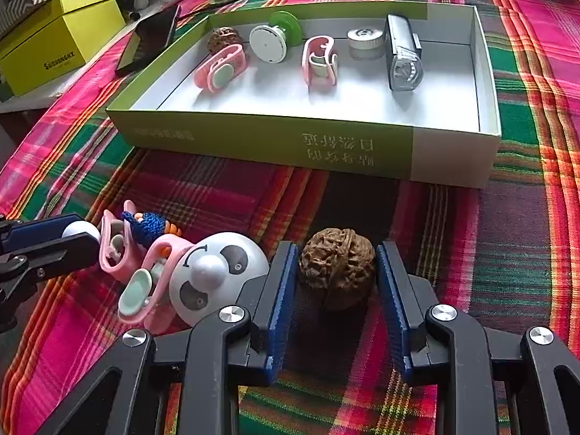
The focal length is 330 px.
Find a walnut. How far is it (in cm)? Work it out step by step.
Pixel: (336, 262)
Endpoints: (337, 228), (337, 310)
Apparent size = 310 - 228 = 82 px
Physical size: about 3.0 cm
Depth = focal length * physical size / apparent size = 330 * 3.0 / 82 = 12.1 cm
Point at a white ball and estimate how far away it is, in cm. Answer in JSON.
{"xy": [82, 226], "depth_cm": 14.0}
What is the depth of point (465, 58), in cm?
21.9
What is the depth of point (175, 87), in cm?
25.4
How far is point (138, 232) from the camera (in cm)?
13.8
